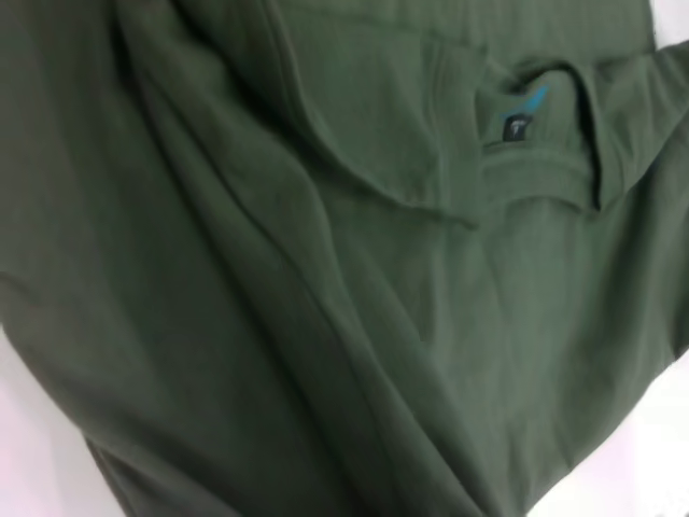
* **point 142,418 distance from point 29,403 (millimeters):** 31
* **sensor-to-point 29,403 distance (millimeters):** 183
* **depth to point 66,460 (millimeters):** 187
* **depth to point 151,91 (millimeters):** 208
